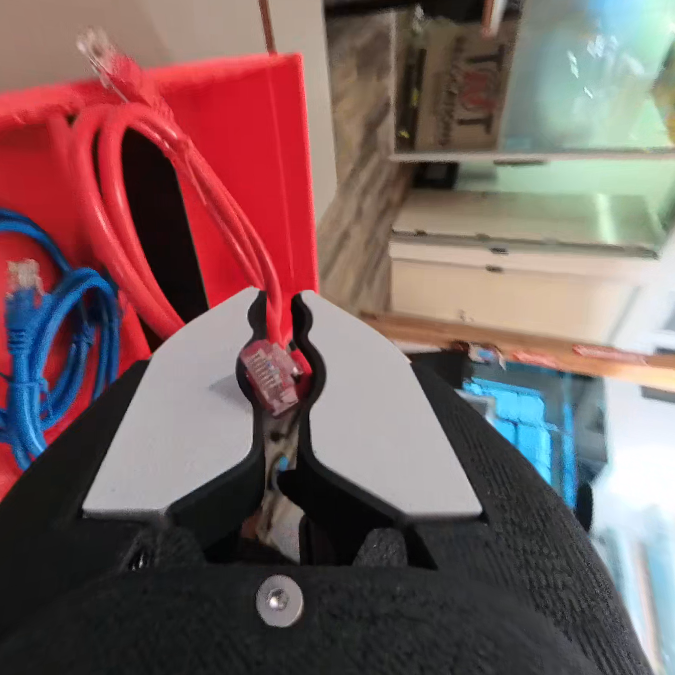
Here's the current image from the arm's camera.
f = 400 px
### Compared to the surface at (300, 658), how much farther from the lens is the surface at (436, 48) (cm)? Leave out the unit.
342.6

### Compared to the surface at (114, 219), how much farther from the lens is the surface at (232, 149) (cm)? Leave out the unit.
22.0

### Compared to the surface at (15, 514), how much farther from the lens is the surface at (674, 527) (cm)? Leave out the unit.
405.5

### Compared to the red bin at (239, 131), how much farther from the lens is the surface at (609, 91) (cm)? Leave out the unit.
296.1

